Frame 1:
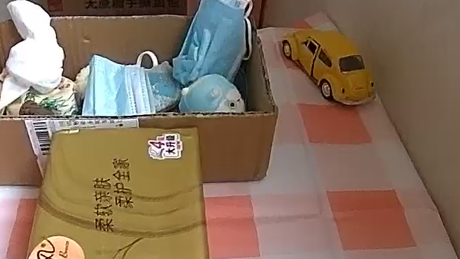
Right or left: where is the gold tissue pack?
left
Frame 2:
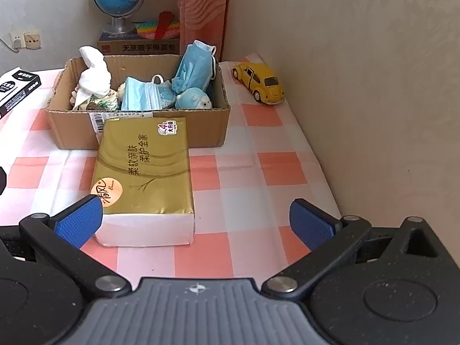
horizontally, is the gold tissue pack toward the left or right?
left
